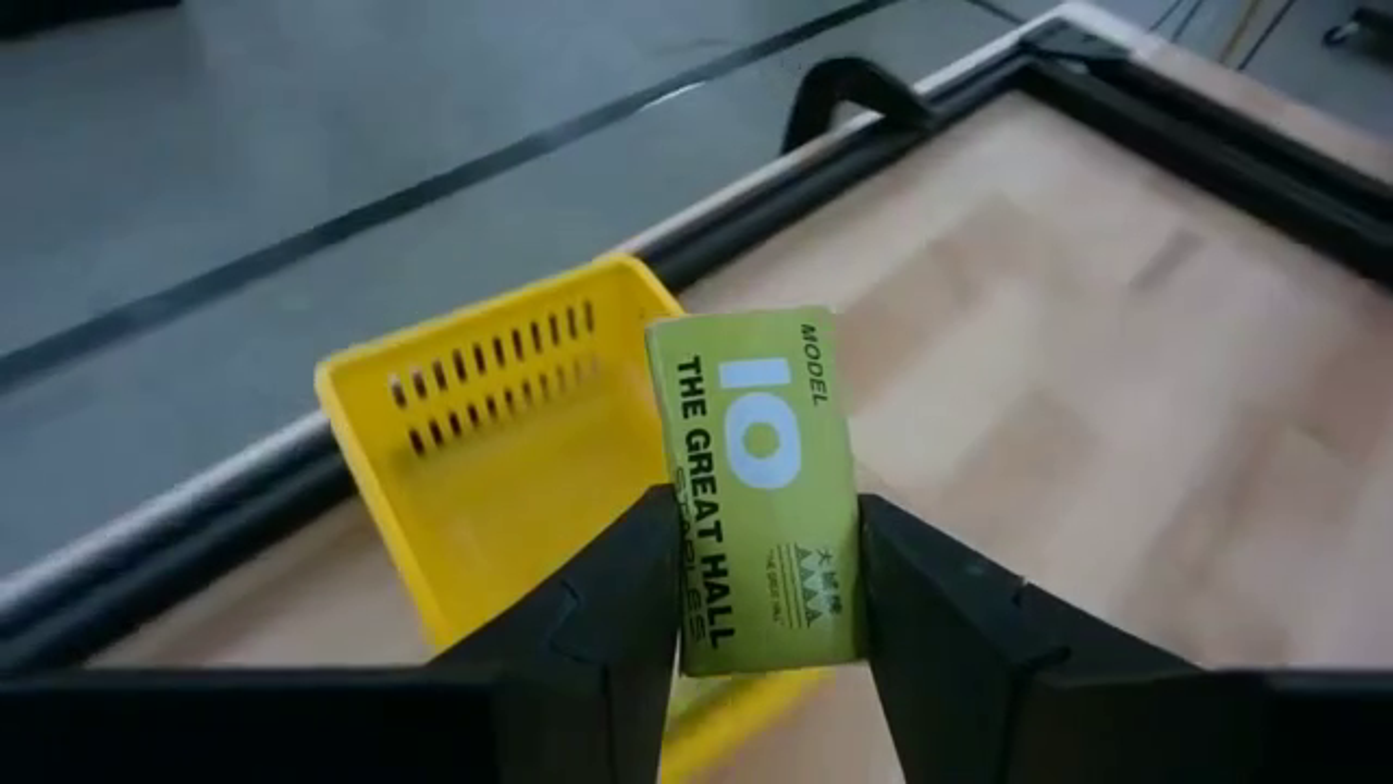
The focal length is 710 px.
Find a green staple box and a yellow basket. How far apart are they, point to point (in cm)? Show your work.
Green staple box: pixel (756, 491), depth ≈ 9.9 cm
Yellow basket: pixel (484, 414), depth ≈ 28.0 cm
Offset in the image plane ≈ 9.5 cm
Depth offset = 28.0 - 9.9 = 18.1 cm
Straight-line distance = sqrt(offset in the image plane^2 + depth offset^2) = sqrt(9.5^2 + 18.1^2) = 20.4 cm
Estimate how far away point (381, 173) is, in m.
1.632
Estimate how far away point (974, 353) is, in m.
0.367
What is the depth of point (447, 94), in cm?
187.4
